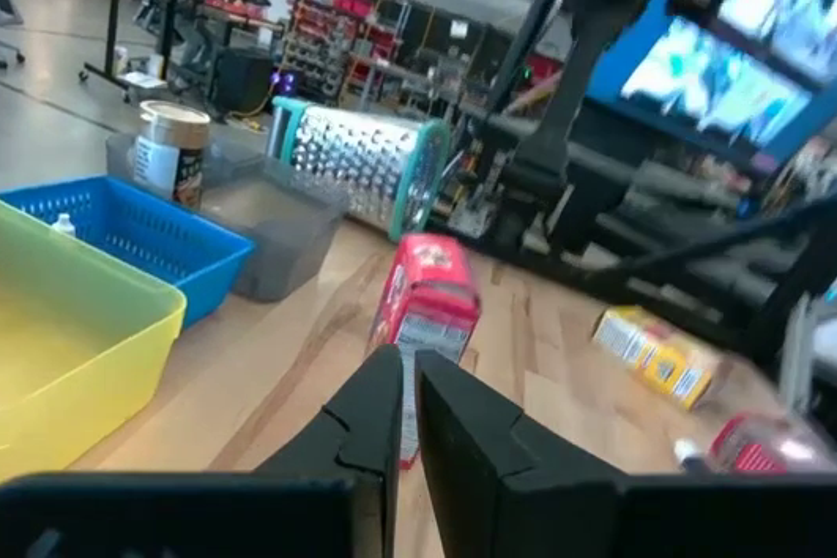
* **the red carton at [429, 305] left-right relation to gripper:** Right.
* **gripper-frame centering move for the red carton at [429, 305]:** 2 cm to the right, 5 cm down.
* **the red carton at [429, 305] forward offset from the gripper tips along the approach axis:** 15 cm.
